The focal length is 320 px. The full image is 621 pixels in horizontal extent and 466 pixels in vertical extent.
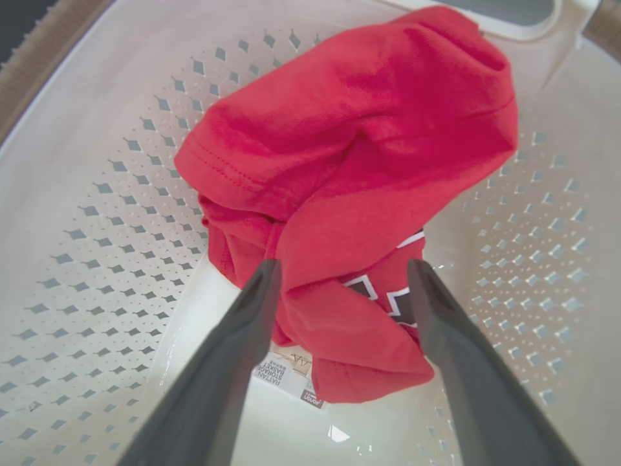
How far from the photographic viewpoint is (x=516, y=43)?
0.09 meters

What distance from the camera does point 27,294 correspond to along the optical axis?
0.519ft

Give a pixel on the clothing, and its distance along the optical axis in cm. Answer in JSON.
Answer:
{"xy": [358, 149], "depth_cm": 13.0}

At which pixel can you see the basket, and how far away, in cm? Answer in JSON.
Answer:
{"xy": [66, 226], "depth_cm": 16.2}

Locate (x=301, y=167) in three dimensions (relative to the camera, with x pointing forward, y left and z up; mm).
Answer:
(137, 4, 28)

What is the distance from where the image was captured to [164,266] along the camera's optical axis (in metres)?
0.23

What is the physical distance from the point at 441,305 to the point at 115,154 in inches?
6.52

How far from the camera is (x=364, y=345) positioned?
13.1 centimetres

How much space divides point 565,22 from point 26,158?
197mm

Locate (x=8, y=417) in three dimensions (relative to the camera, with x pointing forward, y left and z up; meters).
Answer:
(0.166, 0.150, -0.092)

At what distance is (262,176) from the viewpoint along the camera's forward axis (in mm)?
137

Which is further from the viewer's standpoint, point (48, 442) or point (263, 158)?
point (48, 442)

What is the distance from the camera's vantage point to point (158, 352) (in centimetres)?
24.5

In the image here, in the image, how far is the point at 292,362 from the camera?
0.737ft

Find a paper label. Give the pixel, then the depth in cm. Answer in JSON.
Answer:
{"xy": [289, 375], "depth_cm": 22.5}

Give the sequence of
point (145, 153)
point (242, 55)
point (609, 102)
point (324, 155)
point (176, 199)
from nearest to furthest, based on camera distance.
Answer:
point (609, 102) < point (324, 155) < point (242, 55) < point (145, 153) < point (176, 199)

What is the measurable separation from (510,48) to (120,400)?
296mm

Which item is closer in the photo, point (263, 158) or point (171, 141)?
point (263, 158)

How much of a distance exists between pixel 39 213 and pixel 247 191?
0.09m

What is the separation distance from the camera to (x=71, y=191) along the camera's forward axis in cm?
15.6
